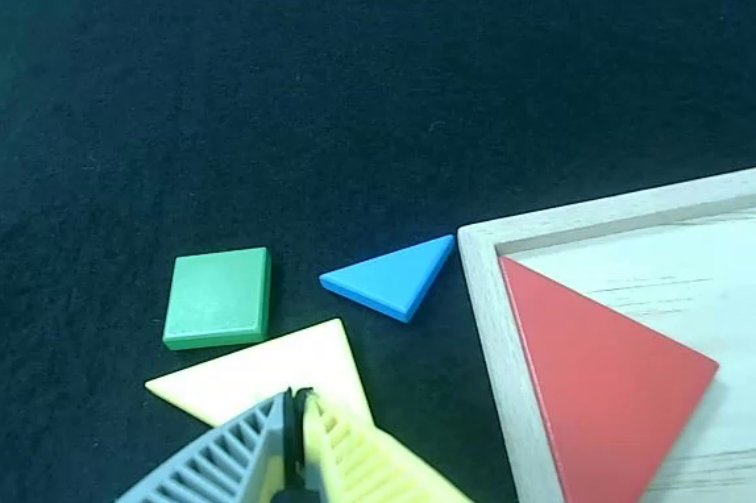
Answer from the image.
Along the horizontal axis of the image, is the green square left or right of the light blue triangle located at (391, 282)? Left.
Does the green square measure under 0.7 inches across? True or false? False.
